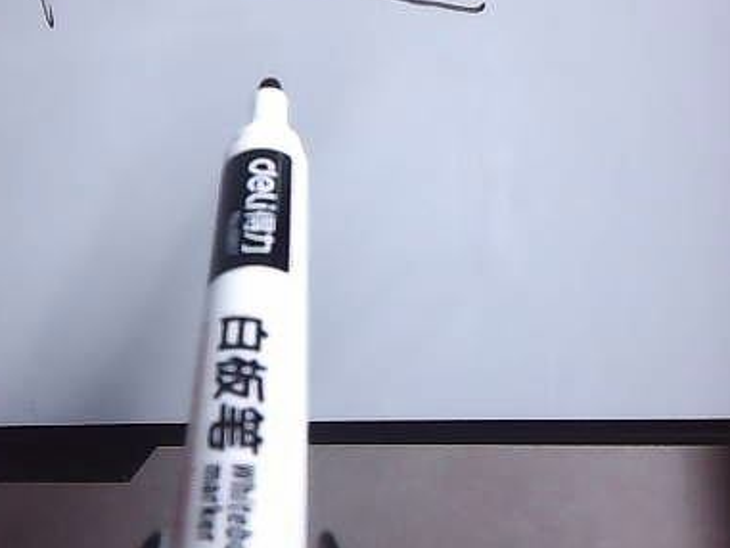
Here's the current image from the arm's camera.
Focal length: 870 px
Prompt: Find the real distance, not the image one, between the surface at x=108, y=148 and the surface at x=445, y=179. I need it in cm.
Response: 14.9 centimetres

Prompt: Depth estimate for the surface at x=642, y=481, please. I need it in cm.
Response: 125.9 centimetres

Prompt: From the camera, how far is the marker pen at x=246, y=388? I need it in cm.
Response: 10.5 centimetres

